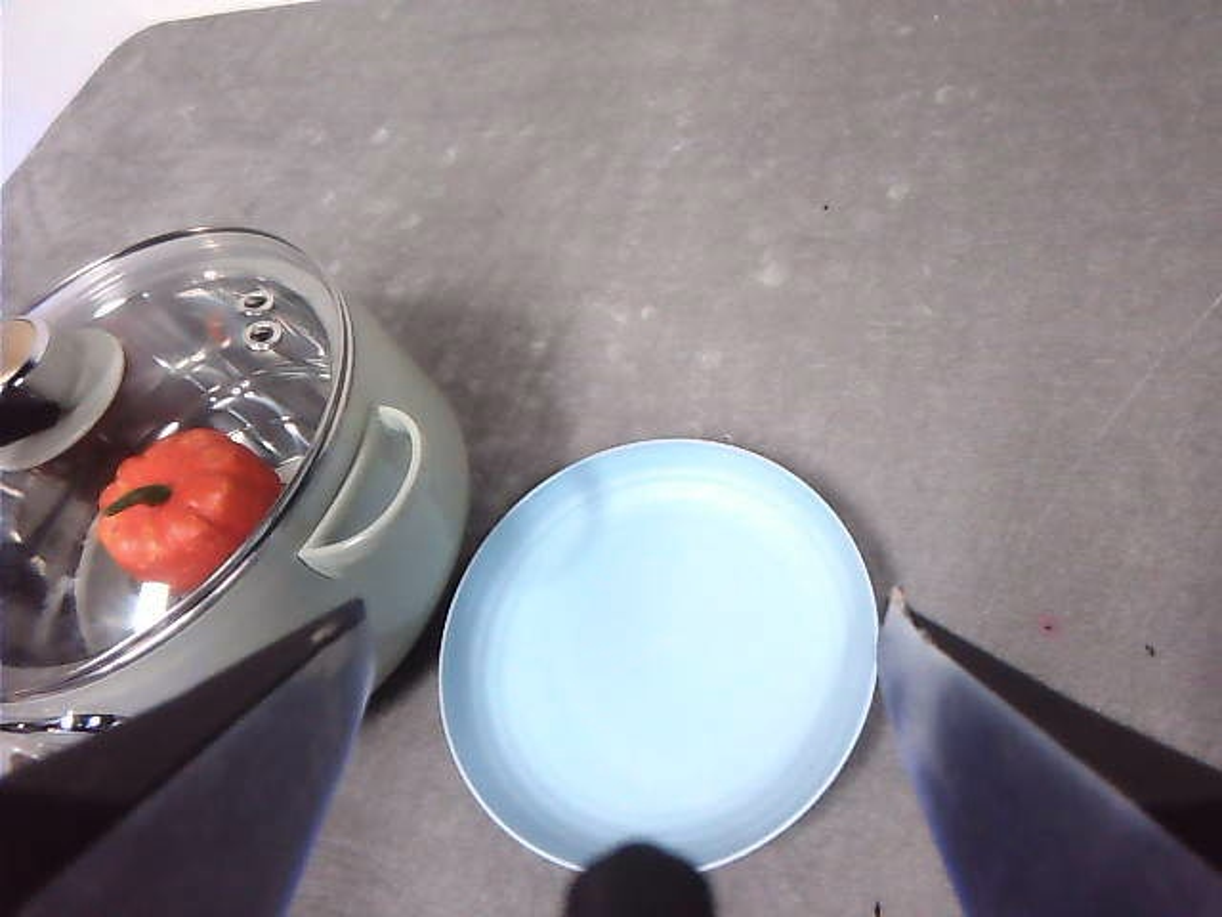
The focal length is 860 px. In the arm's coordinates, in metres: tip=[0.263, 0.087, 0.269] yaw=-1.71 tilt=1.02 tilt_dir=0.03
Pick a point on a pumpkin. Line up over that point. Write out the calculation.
Pumpkin: pixel (188, 507)
Spot straight below the gripper: (784, 901)
Error right in the image ≈ -0.242 m
Error up in the image ≈ 0.150 m
Image right, in the arm's axes = (cos(yaw), sin(yaw)) = (cos(-1.71), sin(-1.71)) = (-0.139, -0.990)
Image up, in the arm's axes = (-sin(yaw), cos(yaw)) = (0.990, -0.139)
Move = error right × image right + error up × image up = -0.242 × (-0.139, -0.990) + 0.150 × (0.990, -0.139) = (0.182, 0.219) m
New position = tip + move = (0.263, 0.087) + (0.182, 0.219) = (0.445, 0.306) m
Length of the move = √(0.182² + 0.219²) = 0.285 m
Lined up before moving (within 0.02 m)? 0.285 ≥ 0.02, so no
